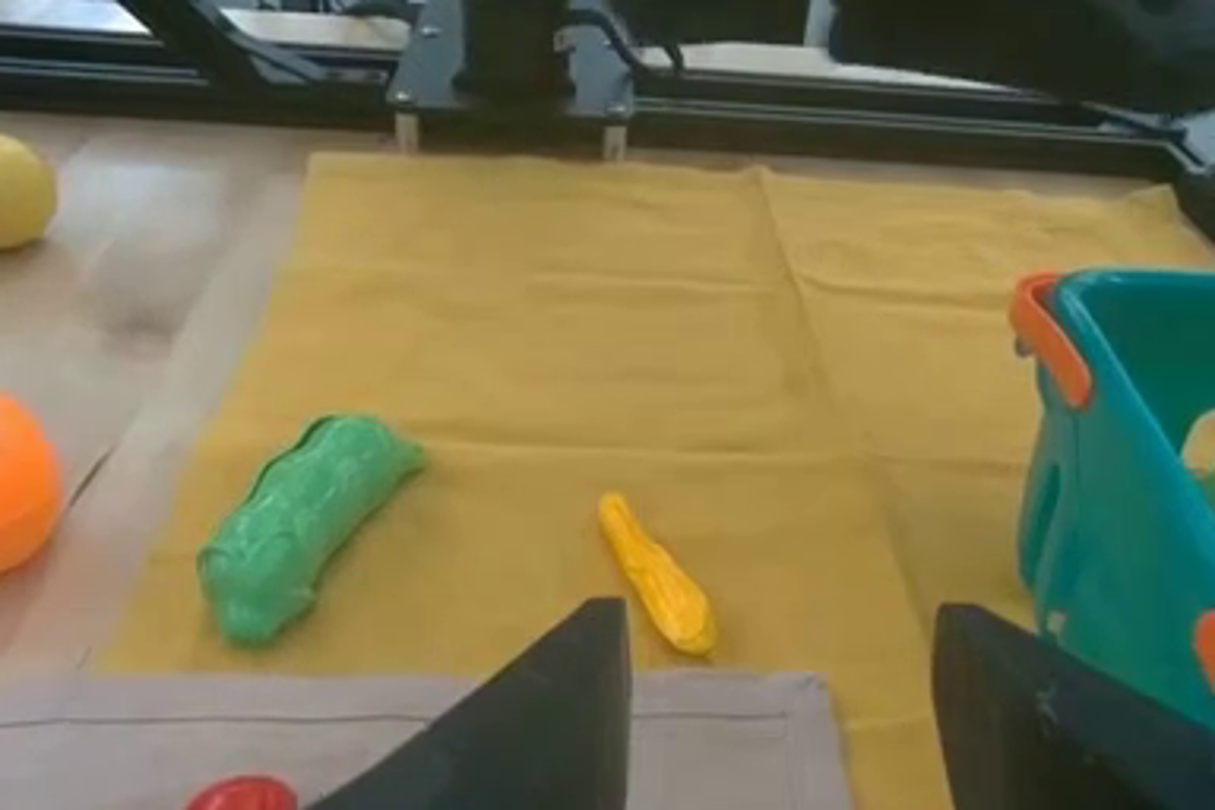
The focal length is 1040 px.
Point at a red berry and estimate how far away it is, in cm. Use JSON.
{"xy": [245, 805], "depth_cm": 22.1}
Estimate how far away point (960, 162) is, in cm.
55.9
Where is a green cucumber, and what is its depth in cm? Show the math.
Position in the image: (336, 476)
Opposite edges: (251, 488), (334, 552)
Size in the image = sqrt((334 - 251)**2 + (552 - 488)**2) = 105 px
Real size ~ 2.8 cm
Distance from the camera = focal length * real size / size in the image = 1040 * 2.8 / 105 = 27.7 cm
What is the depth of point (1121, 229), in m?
0.509
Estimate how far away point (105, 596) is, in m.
0.283
